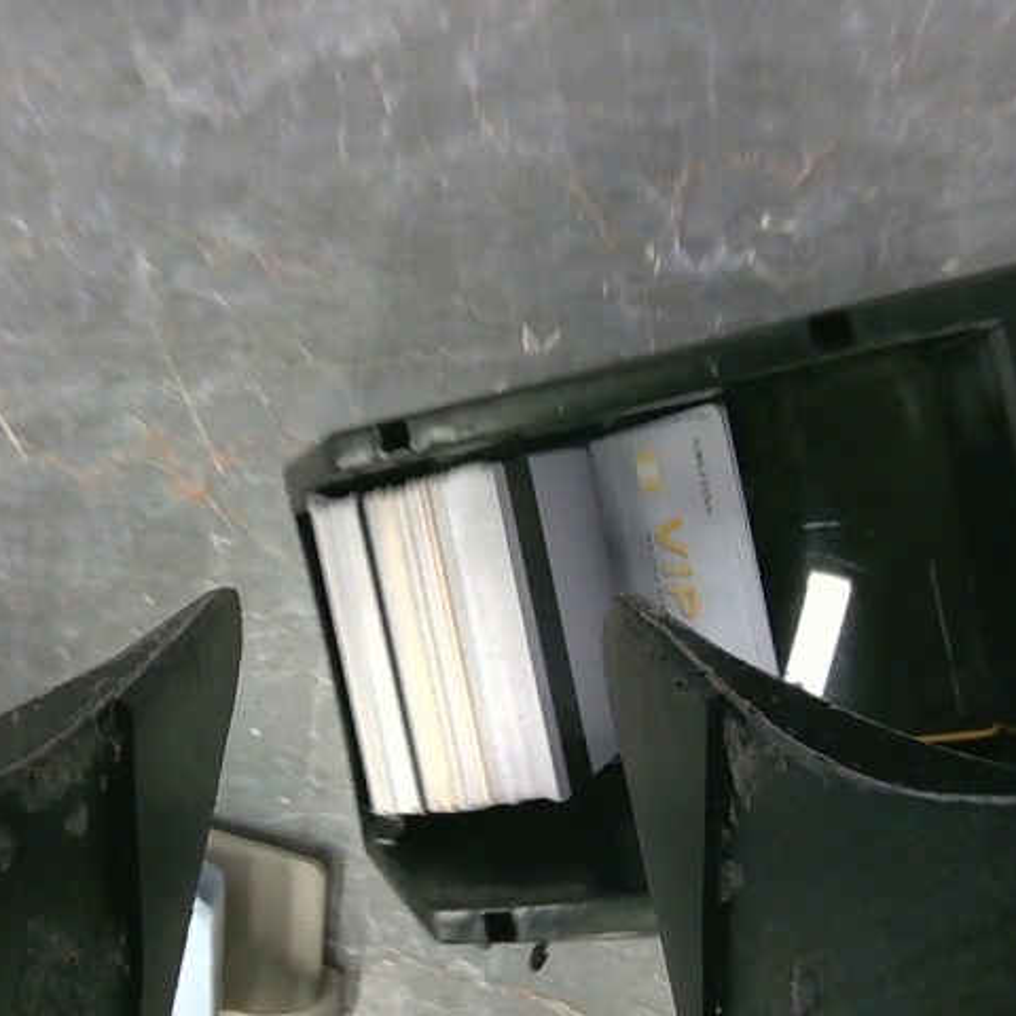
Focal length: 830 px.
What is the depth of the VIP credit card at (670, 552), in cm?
21.2
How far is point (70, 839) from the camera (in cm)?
7.9
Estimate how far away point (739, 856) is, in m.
0.09
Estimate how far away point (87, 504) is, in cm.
31.2
